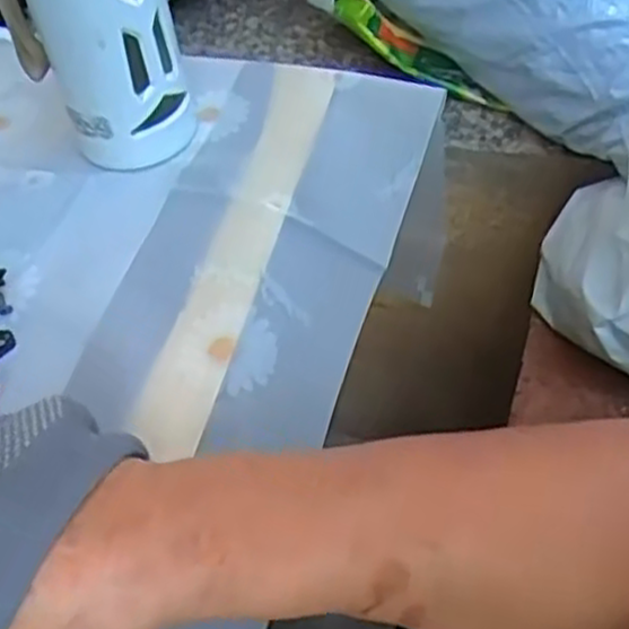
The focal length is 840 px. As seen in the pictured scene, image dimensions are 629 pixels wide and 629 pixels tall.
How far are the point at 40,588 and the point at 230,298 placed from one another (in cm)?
17.3

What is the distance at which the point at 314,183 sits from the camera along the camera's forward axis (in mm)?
473

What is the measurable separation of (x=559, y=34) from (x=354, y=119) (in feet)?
0.515

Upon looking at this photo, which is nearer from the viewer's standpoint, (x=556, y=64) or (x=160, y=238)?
(x=160, y=238)

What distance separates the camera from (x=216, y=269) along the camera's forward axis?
1.402ft

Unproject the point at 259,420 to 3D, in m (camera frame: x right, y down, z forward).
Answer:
(-0.025, 0.047, 0.386)

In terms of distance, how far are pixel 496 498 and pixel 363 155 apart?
251 millimetres

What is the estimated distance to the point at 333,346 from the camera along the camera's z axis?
1.411 feet

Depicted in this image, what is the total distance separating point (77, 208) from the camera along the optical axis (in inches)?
18.48

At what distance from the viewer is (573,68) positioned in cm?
55.1

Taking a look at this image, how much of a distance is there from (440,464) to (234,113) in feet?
0.917

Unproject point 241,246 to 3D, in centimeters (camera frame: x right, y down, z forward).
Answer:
(-3.8, -3.5, 43.3)

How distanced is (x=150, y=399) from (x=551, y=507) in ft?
0.596

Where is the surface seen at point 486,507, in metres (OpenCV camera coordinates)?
(0.062, 0.069, 0.309)

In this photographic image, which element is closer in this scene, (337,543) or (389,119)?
(337,543)

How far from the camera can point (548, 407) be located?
1.824 feet

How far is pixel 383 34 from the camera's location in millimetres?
656

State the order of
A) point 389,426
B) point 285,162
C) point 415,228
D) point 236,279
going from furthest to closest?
point 389,426, point 415,228, point 285,162, point 236,279

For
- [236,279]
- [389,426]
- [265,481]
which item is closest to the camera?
[265,481]

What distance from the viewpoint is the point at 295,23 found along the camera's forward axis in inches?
30.32

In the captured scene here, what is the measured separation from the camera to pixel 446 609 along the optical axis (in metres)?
0.305

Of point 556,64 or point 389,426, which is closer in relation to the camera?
point 556,64

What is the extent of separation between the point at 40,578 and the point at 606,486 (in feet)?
0.649
